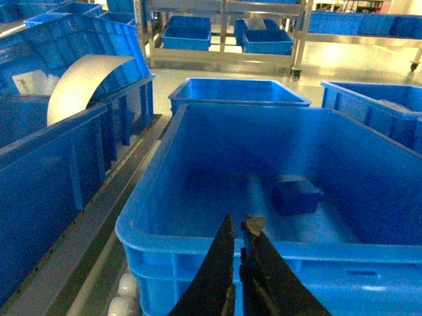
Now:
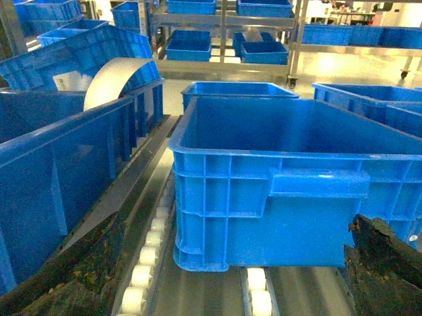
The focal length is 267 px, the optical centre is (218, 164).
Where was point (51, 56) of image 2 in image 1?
[8, 51]
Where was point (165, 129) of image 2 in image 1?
[153, 134]
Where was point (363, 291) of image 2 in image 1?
on the gripper
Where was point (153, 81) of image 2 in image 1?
[140, 80]
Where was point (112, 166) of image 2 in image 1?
[78, 194]
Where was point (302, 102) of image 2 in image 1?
[314, 112]
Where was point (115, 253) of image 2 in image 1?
on the gripper
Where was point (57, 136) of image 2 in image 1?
out of view
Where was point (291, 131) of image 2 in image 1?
[299, 146]
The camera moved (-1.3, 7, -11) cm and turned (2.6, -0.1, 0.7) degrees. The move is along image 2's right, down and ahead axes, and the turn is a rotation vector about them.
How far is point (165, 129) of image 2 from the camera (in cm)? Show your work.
Same point in image 1: (153, 134)
Lens distortion: small
Corrected for the turn = (153, 134) rotated by (-2.6, 0.1, -0.7) degrees = (153, 147)
Parallax in y = 147 − 129 = 18 px
Pixels from centre = 147 − 164 = -17 px
Depth = (focal length × move down − pixels from centre × move ahead) ÷ parallax = (267 × 7 − (-17) × (-11)) ÷ 18 = (1869 − 187) ÷ 18 = 1682 ÷ 18 = 93.4 cm
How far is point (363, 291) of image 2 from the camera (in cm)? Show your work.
Same point in image 1: it moves with the camera, so can't triangulate
Depth ≈ 8.9 cm
